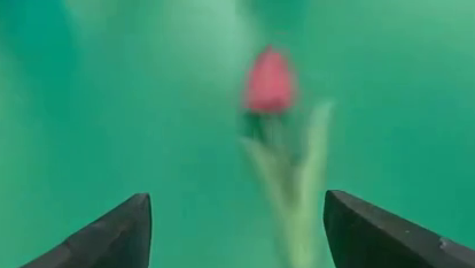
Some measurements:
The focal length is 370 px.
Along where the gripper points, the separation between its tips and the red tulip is 17.2 cm.
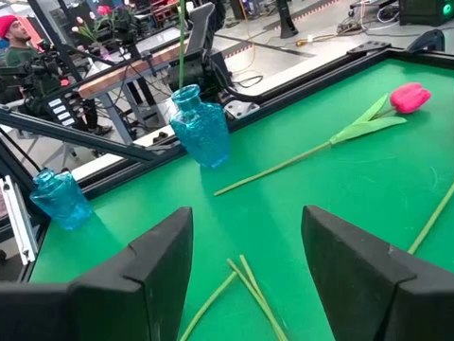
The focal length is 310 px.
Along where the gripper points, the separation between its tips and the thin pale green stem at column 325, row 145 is 32.5 cm.
